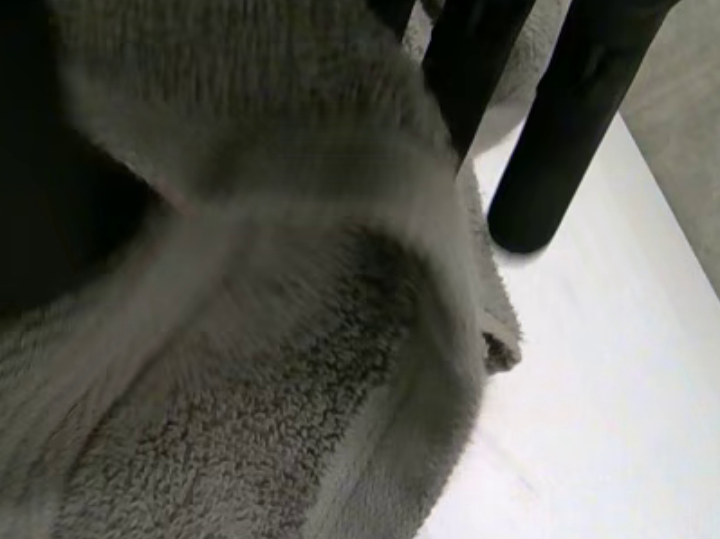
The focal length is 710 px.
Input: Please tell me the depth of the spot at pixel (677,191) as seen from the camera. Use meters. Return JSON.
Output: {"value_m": 0.703}
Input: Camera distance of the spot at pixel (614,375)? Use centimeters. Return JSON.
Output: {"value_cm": 38.9}
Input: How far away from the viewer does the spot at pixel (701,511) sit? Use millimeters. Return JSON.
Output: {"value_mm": 394}
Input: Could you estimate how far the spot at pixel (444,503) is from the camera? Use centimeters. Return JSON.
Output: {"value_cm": 23.1}
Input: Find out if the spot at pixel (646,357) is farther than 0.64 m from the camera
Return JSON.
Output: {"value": false}
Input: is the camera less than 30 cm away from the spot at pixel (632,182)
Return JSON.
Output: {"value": false}
